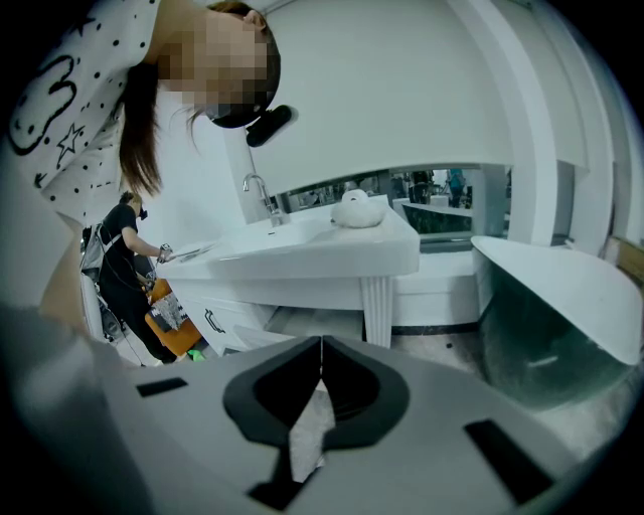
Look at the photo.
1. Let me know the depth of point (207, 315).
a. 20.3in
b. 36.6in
a
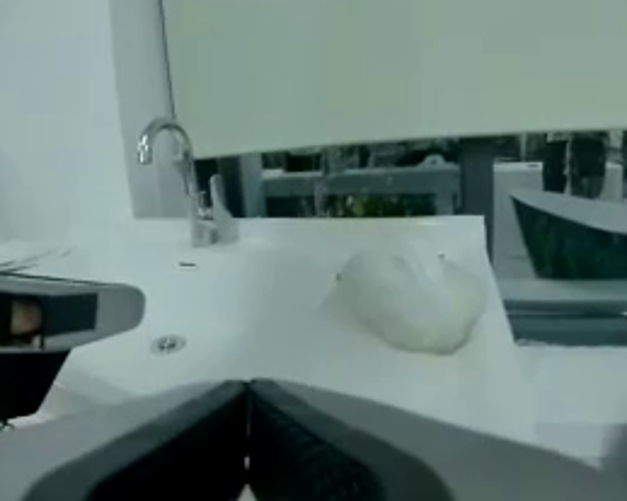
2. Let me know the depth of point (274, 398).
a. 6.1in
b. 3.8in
b
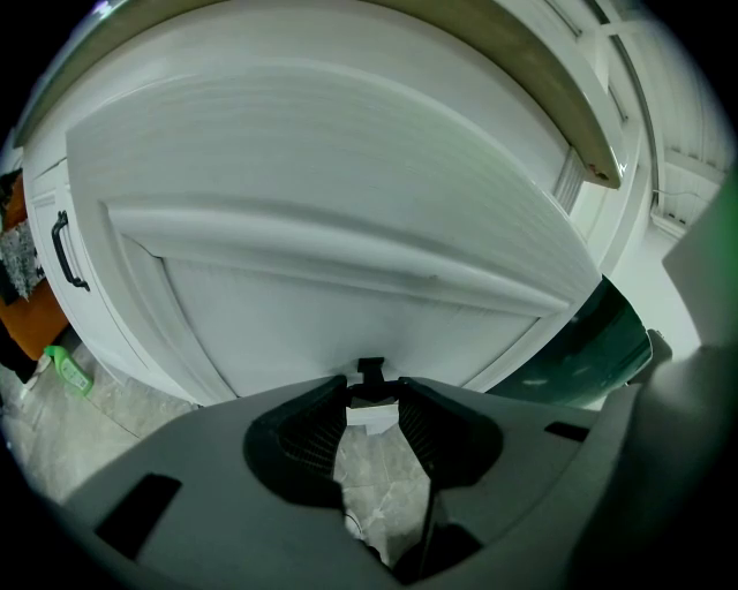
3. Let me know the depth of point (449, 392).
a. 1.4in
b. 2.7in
b
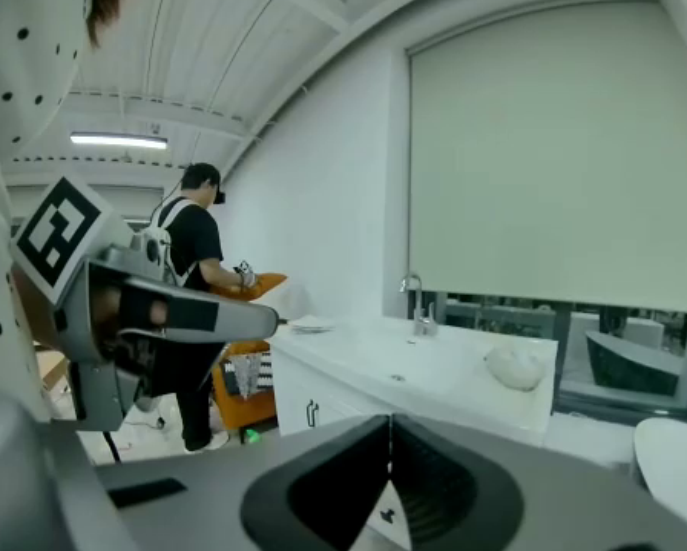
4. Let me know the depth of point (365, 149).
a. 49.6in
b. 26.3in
a
